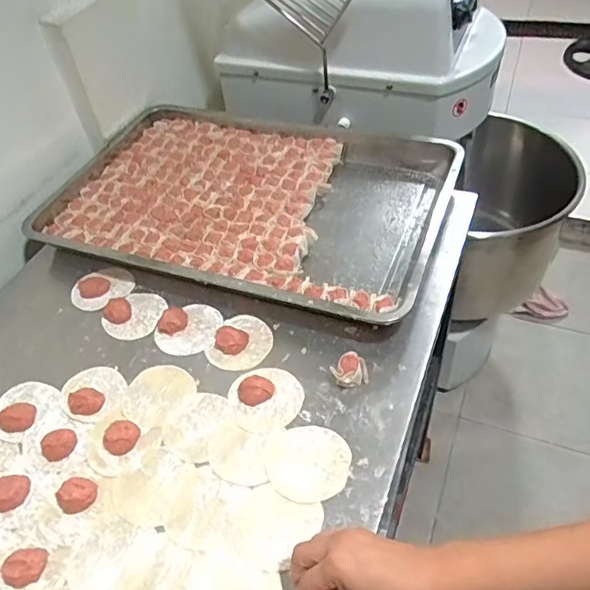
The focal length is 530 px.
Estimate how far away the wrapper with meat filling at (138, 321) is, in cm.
70.9
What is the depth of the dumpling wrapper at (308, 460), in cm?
55.2
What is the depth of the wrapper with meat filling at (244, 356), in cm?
65.7
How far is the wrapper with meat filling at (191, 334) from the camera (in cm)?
68.2
